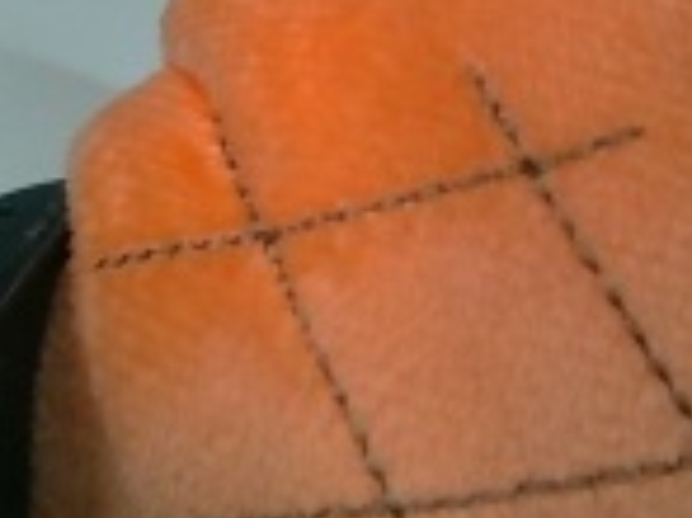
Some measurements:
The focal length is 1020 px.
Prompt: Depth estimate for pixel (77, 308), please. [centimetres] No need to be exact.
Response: 7 centimetres

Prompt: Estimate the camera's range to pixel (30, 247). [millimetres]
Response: 77 millimetres

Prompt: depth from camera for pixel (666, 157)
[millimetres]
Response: 63 millimetres

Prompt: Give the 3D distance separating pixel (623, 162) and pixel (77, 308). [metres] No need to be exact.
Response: 0.04 metres

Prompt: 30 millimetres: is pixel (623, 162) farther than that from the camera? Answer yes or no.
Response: Yes

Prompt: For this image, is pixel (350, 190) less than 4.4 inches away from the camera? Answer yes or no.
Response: Yes

